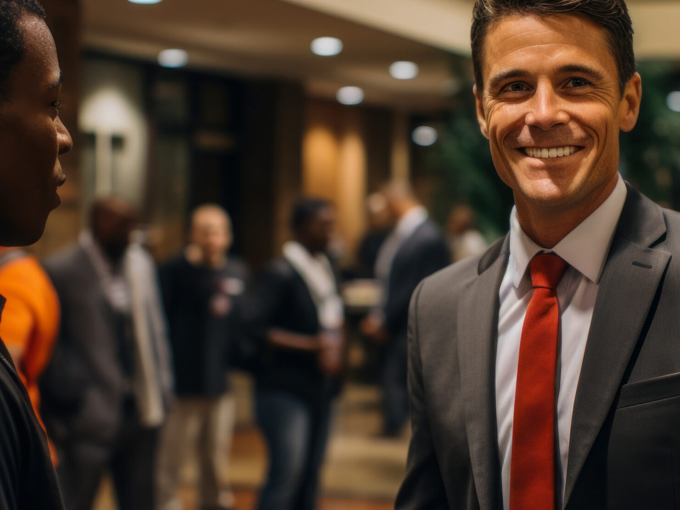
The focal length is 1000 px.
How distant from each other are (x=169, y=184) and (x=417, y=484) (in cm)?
929

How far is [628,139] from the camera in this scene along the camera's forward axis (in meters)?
6.72

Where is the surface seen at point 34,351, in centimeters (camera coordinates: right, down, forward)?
(-115, 37, 388)

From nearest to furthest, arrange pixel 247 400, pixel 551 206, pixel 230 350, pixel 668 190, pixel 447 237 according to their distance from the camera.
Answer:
pixel 551 206, pixel 230 350, pixel 668 190, pixel 447 237, pixel 247 400

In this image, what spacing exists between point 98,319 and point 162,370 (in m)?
0.56

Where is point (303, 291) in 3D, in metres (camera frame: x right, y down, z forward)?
(-0.20, 0.20, 5.54)

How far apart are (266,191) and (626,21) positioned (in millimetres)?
10231

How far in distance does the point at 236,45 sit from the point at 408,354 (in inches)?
317

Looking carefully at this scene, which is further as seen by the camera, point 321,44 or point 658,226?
point 321,44

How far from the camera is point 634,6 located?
10.6 meters

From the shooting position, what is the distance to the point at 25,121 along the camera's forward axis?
1.24 meters

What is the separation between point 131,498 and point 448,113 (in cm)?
1004

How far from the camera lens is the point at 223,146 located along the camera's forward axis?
38.4 feet

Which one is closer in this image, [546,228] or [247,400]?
[546,228]

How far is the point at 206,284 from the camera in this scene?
6476mm

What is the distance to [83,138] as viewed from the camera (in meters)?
9.46

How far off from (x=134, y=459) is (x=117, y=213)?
1.20 m

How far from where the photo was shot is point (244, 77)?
11901mm

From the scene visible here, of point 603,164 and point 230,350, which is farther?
point 230,350

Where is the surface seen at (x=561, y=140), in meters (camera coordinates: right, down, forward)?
(0.36, -0.19, 1.62)

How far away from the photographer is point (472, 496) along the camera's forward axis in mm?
1635

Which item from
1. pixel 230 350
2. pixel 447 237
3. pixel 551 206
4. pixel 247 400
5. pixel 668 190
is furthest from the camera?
pixel 247 400

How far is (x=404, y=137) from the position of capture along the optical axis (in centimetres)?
1534
